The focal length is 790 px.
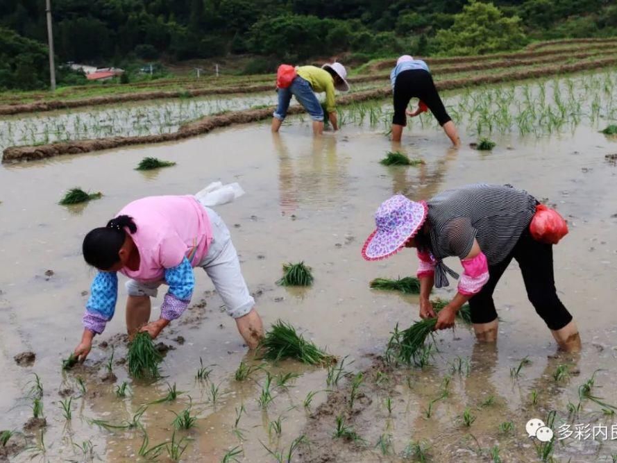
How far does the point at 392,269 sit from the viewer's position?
4.95 metres

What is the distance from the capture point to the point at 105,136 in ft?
33.5

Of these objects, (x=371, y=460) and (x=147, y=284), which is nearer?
(x=371, y=460)

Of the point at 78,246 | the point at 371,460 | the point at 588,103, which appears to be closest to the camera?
the point at 371,460

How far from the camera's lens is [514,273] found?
188 inches

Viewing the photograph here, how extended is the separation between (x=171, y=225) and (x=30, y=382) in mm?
991

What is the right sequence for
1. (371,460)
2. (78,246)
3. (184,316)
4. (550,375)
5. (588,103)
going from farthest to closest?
(588,103), (78,246), (184,316), (550,375), (371,460)

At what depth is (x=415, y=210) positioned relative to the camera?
3295mm

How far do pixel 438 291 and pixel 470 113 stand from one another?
6147 mm

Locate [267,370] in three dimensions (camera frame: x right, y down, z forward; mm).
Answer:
(-192, 649, 3680)

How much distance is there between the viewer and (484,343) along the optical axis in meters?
3.91

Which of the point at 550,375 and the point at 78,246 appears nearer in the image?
the point at 550,375

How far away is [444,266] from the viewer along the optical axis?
3.64m

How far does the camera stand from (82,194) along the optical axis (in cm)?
666

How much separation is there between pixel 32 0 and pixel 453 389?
158 ft

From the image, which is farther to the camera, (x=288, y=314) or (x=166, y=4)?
(x=166, y=4)

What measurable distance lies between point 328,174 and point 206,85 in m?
11.4

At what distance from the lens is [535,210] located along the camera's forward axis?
3618mm

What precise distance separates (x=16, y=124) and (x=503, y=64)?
10.3m

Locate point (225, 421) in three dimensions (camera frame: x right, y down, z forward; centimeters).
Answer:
(-35, 79, 326)

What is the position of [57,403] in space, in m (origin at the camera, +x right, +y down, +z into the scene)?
(-1.10, 0.75, 3.43)

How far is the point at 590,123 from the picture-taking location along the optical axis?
31.0 feet

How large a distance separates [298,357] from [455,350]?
785 mm
